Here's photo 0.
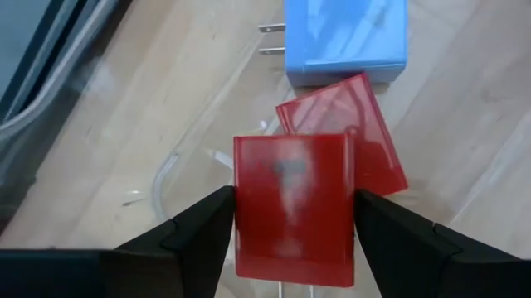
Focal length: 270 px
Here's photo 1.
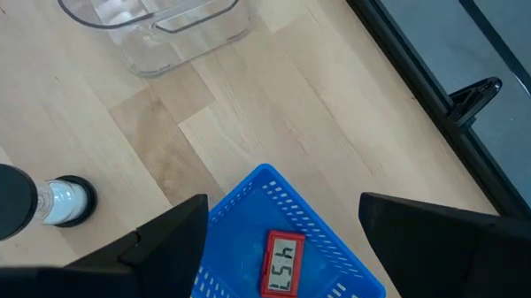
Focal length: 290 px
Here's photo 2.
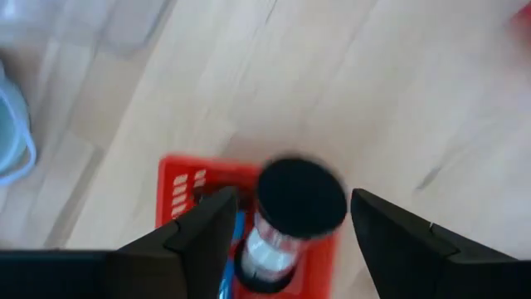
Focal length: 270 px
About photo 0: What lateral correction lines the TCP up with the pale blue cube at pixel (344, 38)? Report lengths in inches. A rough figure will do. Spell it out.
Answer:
right: one inch
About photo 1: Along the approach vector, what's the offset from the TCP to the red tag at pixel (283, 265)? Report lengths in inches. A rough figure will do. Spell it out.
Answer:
five inches
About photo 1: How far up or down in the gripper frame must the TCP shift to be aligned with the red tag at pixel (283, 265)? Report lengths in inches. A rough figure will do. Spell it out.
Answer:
down: five inches
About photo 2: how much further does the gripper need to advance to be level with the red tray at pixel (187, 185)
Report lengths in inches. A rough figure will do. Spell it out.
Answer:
three inches
